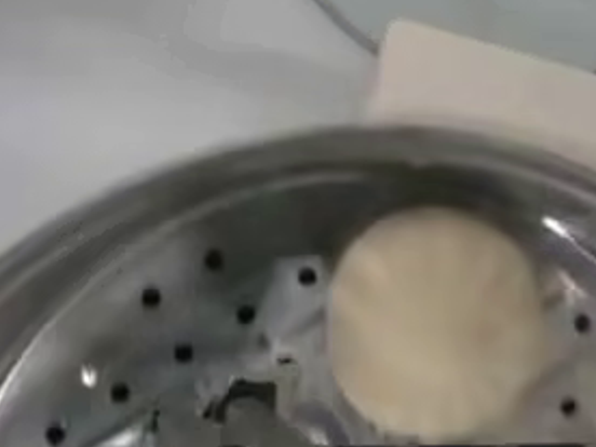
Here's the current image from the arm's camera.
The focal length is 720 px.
[INFO] the spot at pixel <212, 273> or the spot at pixel <50, 3> in front: The spot at pixel <212, 273>
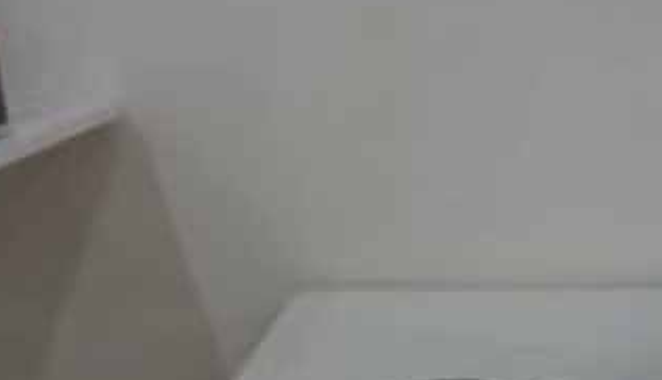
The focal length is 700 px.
[INFO] the spot at pixel <635, 374> or the spot at pixel <404, 38> in front: The spot at pixel <635, 374>
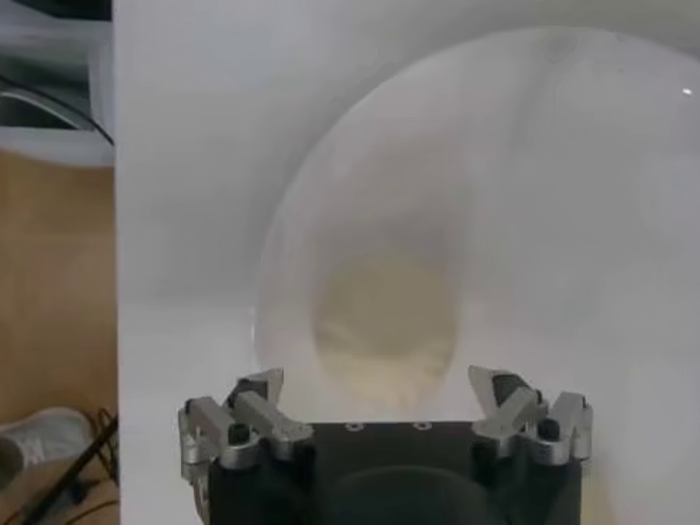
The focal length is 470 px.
[INFO] the spot at pixel <23, 425> or the spot at pixel <452, 266> in front: The spot at pixel <452, 266>
